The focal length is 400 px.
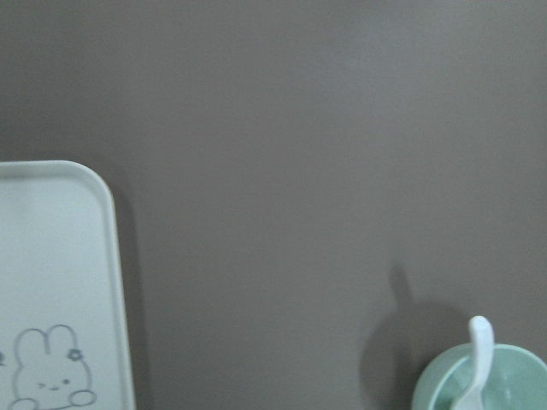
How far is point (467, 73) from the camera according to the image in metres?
0.380

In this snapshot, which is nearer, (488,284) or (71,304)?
(71,304)

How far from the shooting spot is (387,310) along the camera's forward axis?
14.05 inches

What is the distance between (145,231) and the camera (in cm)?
31.3

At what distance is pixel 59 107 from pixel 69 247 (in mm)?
107

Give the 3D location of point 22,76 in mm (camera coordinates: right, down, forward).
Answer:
(-188, -98, 296)

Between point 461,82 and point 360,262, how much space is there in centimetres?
19.8

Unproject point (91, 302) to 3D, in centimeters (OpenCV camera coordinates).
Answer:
(-13.9, 7.3, 30.2)

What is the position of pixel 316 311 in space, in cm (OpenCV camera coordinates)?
(3.7, 9.0, 34.3)

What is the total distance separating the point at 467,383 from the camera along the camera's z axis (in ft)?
1.100

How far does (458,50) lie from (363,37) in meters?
0.098

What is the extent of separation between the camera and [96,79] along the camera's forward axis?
1.008 feet

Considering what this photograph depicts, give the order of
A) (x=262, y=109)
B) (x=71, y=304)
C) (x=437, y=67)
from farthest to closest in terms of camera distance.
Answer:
(x=437, y=67), (x=262, y=109), (x=71, y=304)

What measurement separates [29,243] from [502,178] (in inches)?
16.45

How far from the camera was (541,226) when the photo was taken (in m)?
0.395

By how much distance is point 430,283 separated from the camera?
0.367 m

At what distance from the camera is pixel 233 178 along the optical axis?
0.329 metres

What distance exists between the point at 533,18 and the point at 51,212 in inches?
19.01

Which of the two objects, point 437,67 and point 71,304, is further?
point 437,67

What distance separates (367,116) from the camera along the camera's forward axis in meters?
0.356

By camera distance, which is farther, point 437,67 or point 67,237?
point 437,67

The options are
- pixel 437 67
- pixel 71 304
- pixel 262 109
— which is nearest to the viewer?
pixel 71 304

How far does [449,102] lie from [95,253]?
0.339 metres
